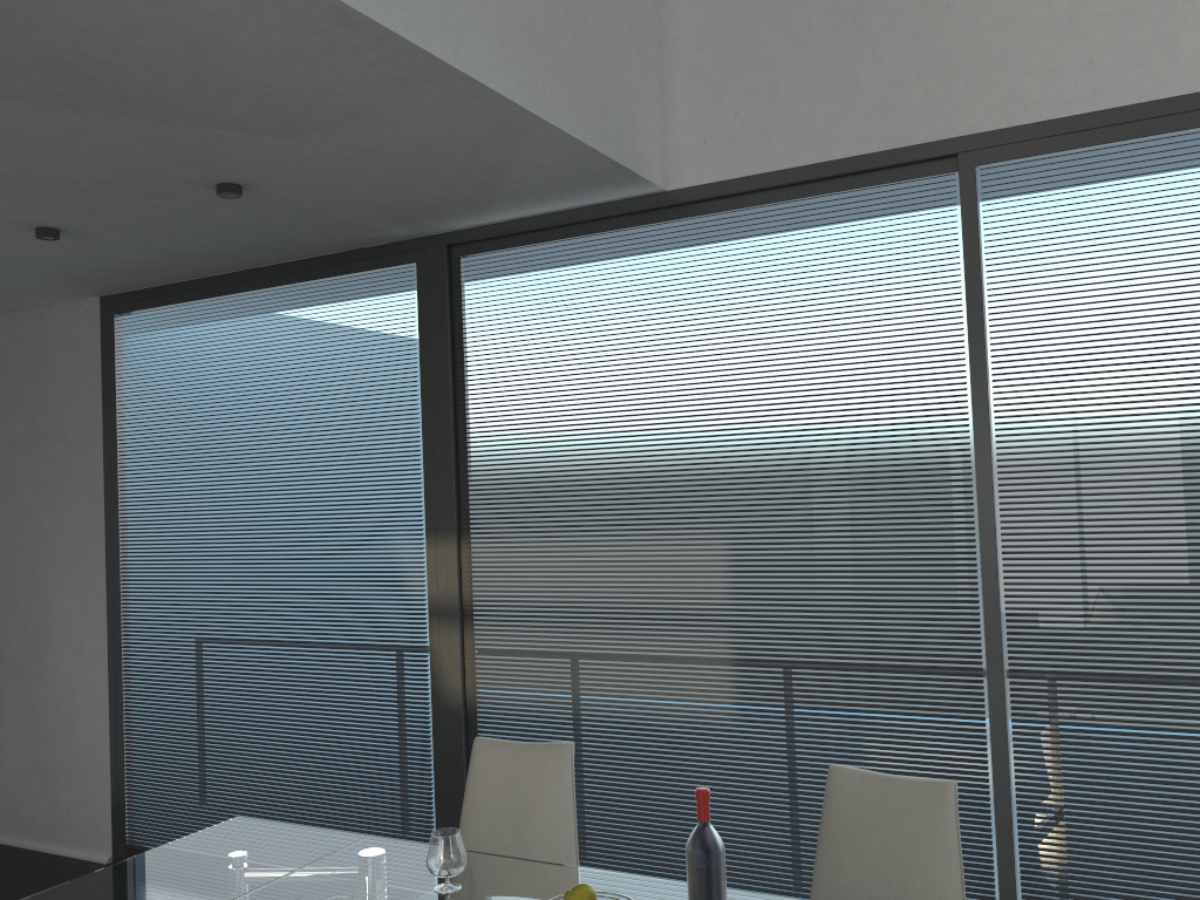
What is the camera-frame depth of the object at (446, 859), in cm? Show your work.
Edge pixels: (446, 827), (446, 899)
Real span across the view ≈ 17.2 cm
Span in the image = 899 - 827 = 72 px
Focal length ≈ 1040 px
Depth = focal length * real span / span in the image = 1040 * 17.2 / 72 = 248.4 cm
